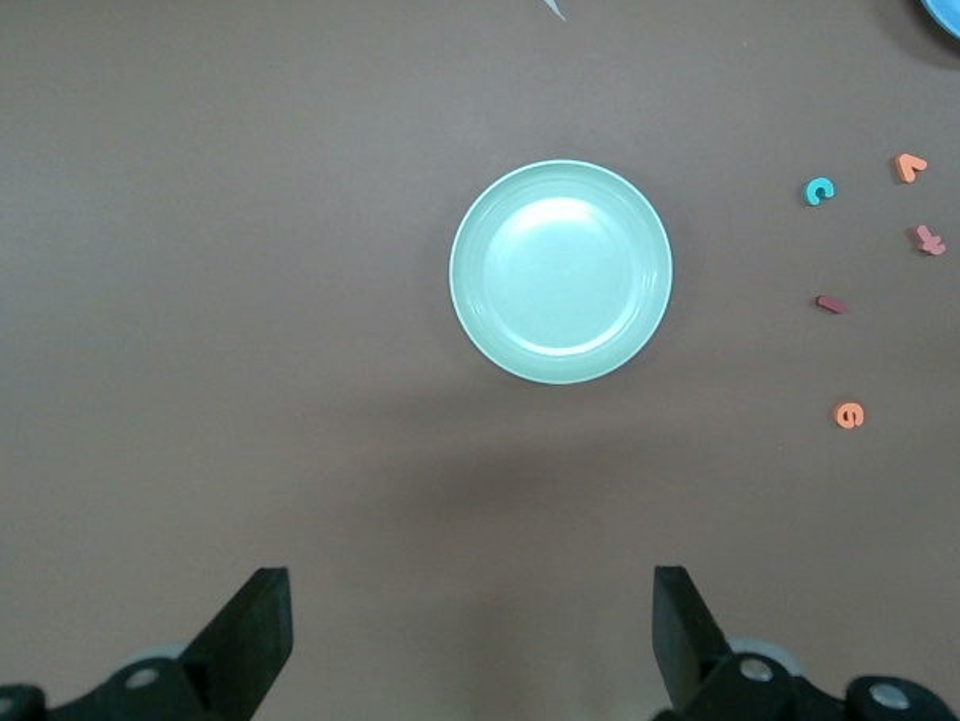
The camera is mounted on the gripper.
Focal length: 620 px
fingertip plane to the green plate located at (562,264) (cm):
41.0
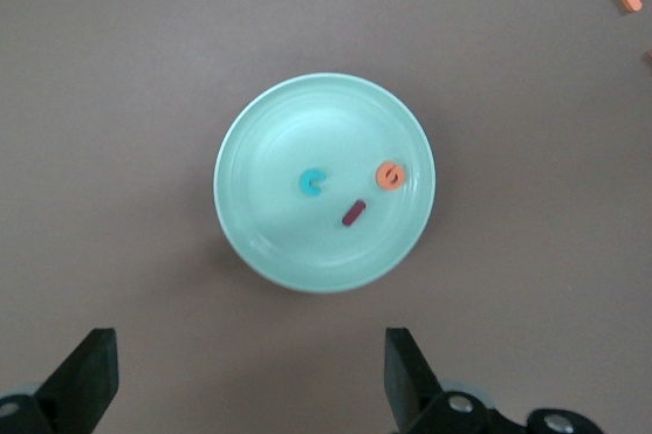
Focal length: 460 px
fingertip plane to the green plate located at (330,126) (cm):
25.9
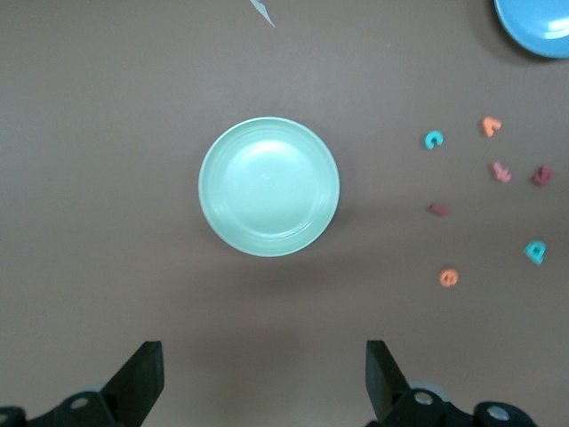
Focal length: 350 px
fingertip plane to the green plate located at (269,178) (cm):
34.9
